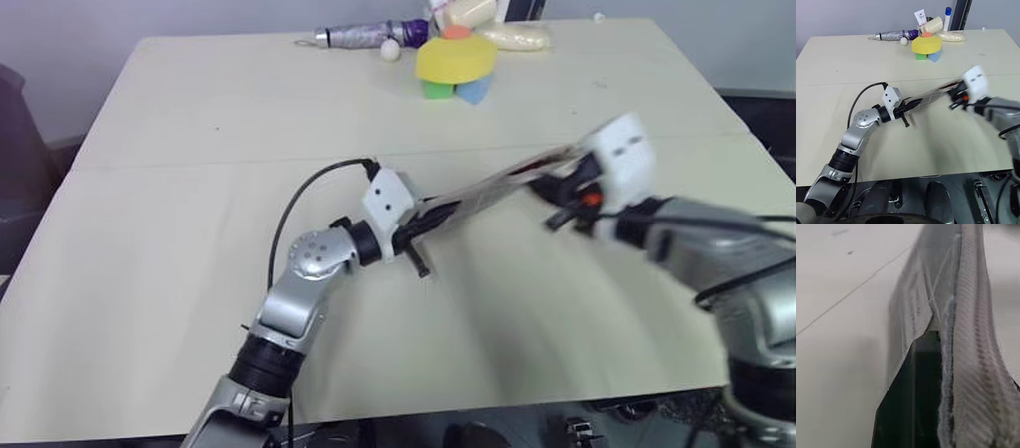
Give me the range from the camera to the zipper at pixel x=974, y=353.
Maybe 2.4 inches.
If I drew a straight line from the surface at x=952, y=373 to the zipper at pixel x=974, y=353, how long would it be?
Estimated: 0.2 inches.
What's the camera depth reading for the surface at x=952, y=373?
The surface at x=952, y=373 sits about 2.5 inches away.
Estimate the true distance between the surface at x=911, y=367 and the surface at x=837, y=297.
Roughly 11.3 inches.
Which of the surface at x=971, y=321 and the surface at x=837, y=297 is the camera farther from?
I'd go with the surface at x=837, y=297.
Compute the depth of the surface at x=988, y=340 in camera coordinates.
It's about 2.5 inches away.
